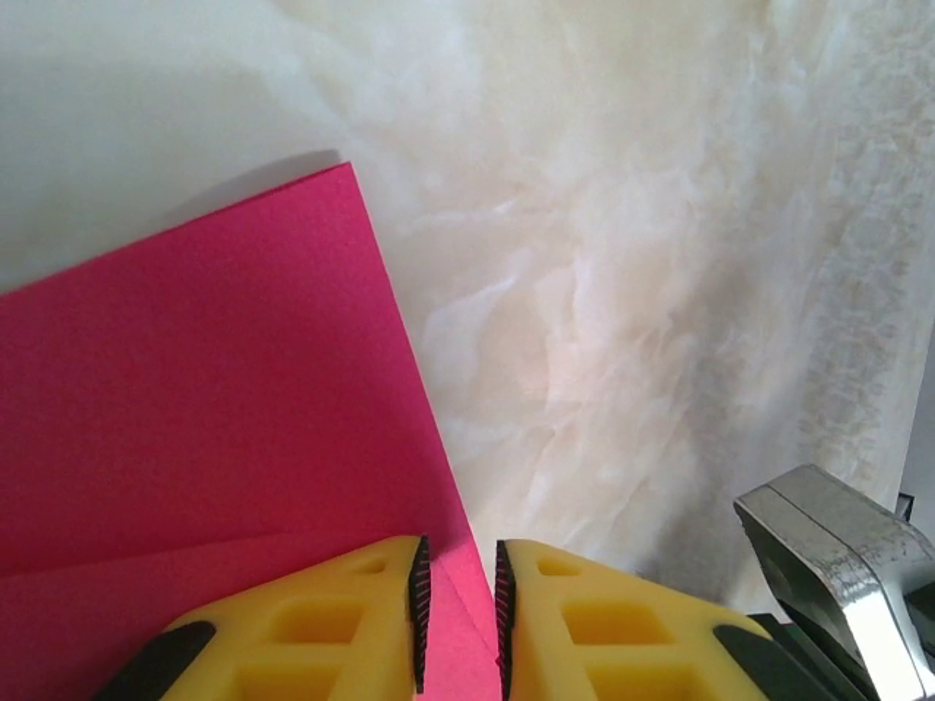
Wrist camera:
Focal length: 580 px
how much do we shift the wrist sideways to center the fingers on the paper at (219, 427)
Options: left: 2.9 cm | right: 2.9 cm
left: 2.9 cm

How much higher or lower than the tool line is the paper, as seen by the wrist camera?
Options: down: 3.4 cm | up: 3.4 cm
up: 3.4 cm

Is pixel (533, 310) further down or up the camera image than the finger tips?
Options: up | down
up

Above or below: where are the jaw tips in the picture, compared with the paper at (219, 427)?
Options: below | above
below

